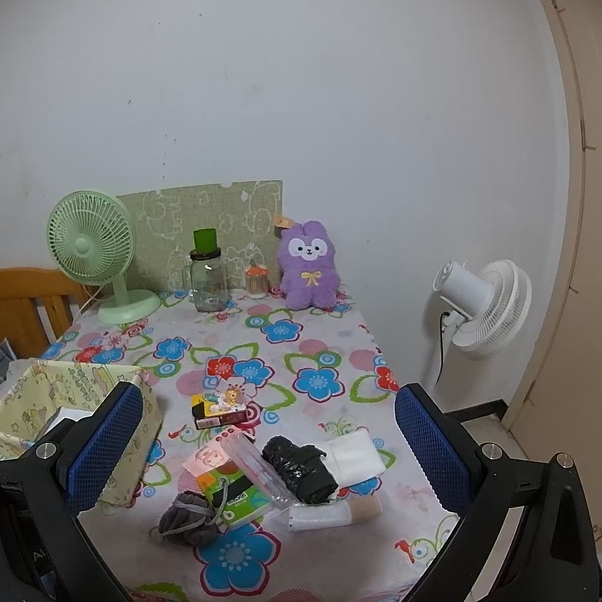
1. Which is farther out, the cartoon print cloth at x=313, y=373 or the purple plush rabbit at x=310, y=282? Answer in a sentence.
Out of the cartoon print cloth at x=313, y=373 and the purple plush rabbit at x=310, y=282, the one further from the camera is the purple plush rabbit.
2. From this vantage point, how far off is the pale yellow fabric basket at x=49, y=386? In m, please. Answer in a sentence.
From where the picture was taken, the pale yellow fabric basket at x=49, y=386 is about 0.368 metres away.
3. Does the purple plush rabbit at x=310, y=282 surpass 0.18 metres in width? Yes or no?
No.
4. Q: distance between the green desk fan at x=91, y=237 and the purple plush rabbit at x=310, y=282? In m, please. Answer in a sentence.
The segment joining the green desk fan at x=91, y=237 and the purple plush rabbit at x=310, y=282 has a length of 0.484 metres.
